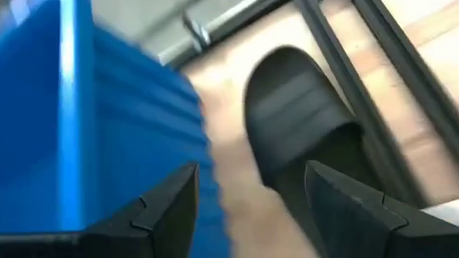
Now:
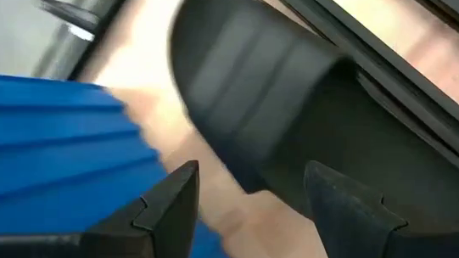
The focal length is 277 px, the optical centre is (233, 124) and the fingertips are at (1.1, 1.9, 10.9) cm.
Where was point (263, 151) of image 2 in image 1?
[283, 162]
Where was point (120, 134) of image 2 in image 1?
[189, 120]
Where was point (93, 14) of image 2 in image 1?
[208, 37]
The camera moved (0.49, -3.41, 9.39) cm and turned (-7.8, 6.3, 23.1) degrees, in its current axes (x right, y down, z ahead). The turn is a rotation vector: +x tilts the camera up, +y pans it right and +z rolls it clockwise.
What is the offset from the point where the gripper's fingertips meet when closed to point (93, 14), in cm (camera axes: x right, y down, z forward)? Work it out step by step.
Same point in image 1: (208, 37)
Lens distortion: small
Without the rotation = (208, 37) rotated by (7.8, -6.3, -23.1) degrees = (133, 17)
Shift in x = 133 − 93 = 40 px
Pixels from centre = 133 − 233 = -100 px
Depth = (focal length × move right − pixels from centre × move ahead) ÷ shift = (277 × 0.49 − (-100) × 9.39) ÷ 40 = (135.73 − (-939)) ÷ 40 = 1074.73 ÷ 40 = 26.9 cm
Right of the camera = (x − centre x) × depth ÷ focal length = (93 − 233) × 26.9 ÷ 277 = -13.6 cm
Down from the camera = (y − centre y) × depth ÷ focal length = (14 − 124) × 26.9 ÷ 277 = -10.7 cm
Offset = (right, down, depth) − fingertips = (-13.6, -10.7, 26.9) − (1.1, 1.9, 10.9) = (-14.7, -12.6, 16.0) cm
If I closed now, would that point be between the fingertips? no
